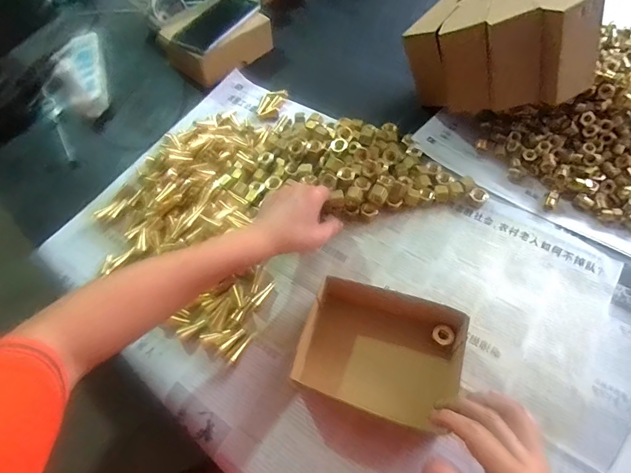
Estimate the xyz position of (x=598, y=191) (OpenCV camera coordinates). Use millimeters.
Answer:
(367, -59, 492)

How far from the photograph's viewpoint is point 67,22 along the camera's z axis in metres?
0.741

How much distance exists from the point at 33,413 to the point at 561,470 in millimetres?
442

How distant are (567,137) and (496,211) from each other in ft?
0.466

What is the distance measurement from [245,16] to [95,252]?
47.1 cm

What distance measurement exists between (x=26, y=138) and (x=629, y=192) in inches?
35.80

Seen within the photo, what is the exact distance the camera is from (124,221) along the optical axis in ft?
1.752

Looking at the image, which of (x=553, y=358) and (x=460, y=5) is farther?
(x=460, y=5)

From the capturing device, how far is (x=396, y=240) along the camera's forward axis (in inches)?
19.50

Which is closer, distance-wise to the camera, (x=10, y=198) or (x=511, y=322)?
(x=511, y=322)

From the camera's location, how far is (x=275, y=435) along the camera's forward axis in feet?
1.283

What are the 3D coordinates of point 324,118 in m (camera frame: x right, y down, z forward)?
(0.013, -0.188, 0.602)

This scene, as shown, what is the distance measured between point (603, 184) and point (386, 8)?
519mm

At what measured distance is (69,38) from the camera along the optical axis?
29.17 inches

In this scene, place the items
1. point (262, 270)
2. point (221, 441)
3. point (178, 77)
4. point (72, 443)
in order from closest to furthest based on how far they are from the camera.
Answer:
point (221, 441) → point (262, 270) → point (178, 77) → point (72, 443)

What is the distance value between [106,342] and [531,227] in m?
0.499

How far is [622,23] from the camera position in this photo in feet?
2.167

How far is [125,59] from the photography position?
720mm

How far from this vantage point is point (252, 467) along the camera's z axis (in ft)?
1.230

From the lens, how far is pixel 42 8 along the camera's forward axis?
27.71 inches

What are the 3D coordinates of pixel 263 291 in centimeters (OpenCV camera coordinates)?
(-6.4, 6.8, 46.6)

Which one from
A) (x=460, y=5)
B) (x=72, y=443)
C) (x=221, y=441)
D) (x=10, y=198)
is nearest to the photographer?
(x=221, y=441)
